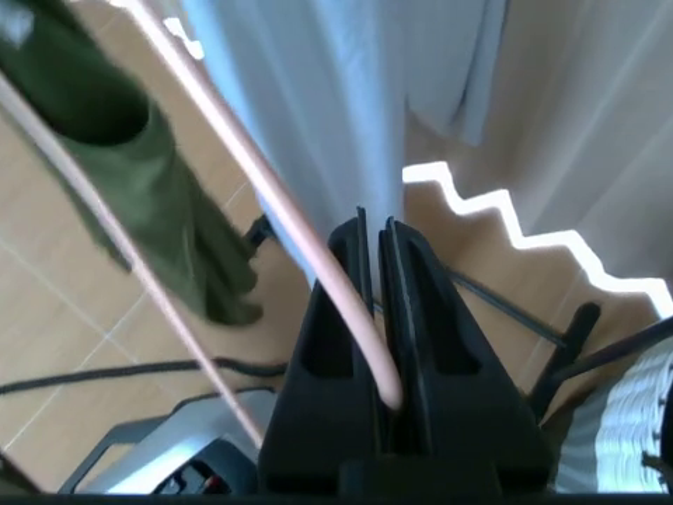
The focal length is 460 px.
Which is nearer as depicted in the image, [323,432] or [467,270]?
[323,432]

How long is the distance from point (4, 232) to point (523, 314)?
1387 millimetres

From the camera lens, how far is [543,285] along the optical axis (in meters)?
1.042

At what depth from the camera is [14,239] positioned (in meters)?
1.262

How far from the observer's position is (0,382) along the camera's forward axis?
111.9cm

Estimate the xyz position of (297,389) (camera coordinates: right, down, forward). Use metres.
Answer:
(-0.007, 0.026, 0.085)

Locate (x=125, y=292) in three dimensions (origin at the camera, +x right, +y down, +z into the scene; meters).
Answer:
(-0.540, 0.102, 1.170)

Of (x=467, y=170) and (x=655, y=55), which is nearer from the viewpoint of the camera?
(x=655, y=55)

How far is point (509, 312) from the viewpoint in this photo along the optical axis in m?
1.032

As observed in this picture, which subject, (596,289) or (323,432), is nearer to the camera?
(323,432)

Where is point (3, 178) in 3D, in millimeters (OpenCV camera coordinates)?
(-979, -217, 1341)

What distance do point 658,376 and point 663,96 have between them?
1.298 feet

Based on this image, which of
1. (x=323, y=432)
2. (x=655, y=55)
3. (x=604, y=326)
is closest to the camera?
(x=323, y=432)

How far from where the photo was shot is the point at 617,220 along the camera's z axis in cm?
91.1

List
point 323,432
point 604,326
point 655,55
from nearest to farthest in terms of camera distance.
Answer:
point 323,432 < point 655,55 < point 604,326

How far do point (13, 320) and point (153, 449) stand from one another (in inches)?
27.22

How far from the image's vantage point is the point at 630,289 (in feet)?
3.312

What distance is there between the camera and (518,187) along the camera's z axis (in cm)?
102.2

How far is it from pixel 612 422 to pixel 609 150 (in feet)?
1.499

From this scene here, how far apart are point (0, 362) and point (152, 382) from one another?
1.349 feet

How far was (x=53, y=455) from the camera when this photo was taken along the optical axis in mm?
1046

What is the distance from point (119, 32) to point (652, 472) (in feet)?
5.705

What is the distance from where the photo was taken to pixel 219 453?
0.744 meters
